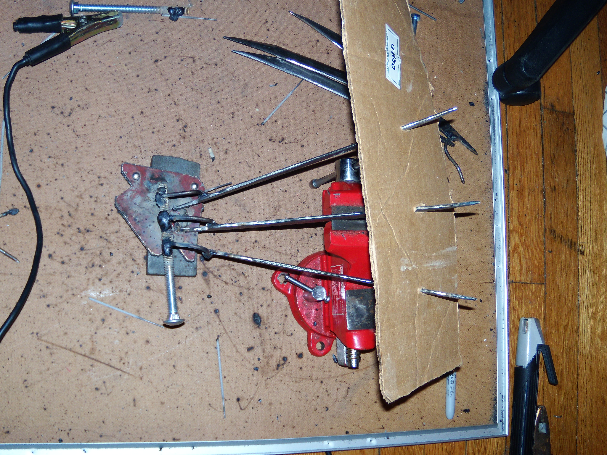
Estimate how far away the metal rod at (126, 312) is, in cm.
61.9
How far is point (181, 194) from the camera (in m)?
0.597
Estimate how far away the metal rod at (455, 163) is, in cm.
74.2
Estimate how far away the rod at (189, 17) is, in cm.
67.0
